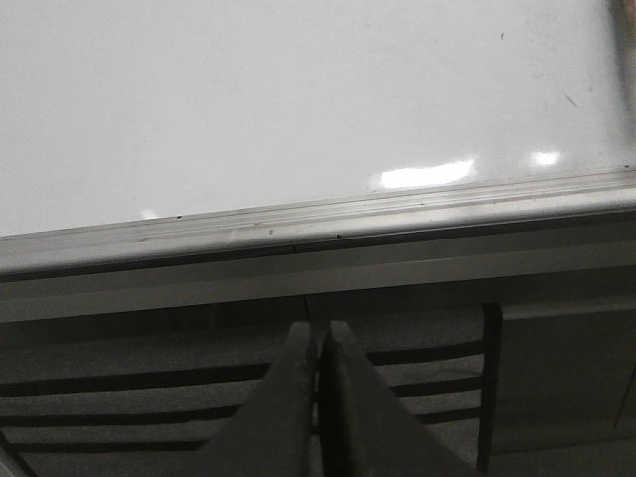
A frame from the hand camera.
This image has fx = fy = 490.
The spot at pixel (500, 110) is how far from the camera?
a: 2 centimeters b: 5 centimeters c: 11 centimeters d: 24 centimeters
d

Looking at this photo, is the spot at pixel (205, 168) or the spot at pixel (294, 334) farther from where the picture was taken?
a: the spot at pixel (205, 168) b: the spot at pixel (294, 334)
a

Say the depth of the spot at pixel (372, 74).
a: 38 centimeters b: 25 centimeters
b

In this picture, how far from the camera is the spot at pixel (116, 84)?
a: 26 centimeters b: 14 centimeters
a

